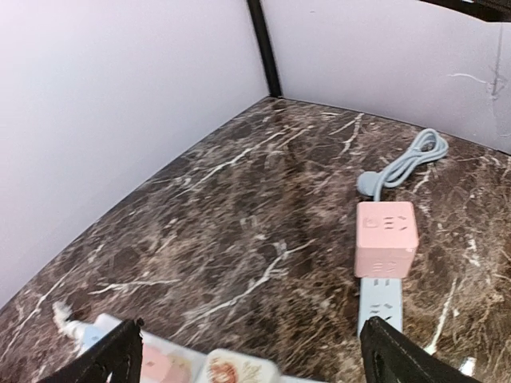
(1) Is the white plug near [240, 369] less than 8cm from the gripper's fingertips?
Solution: No.
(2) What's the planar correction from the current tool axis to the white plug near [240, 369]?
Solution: 0.9cm to the left / 10.7cm down.
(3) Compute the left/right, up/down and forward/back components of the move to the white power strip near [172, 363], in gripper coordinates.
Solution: 7.2cm to the left / 13.8cm down / 6.4cm forward.
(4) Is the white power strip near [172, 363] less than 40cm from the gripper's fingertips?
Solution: Yes.
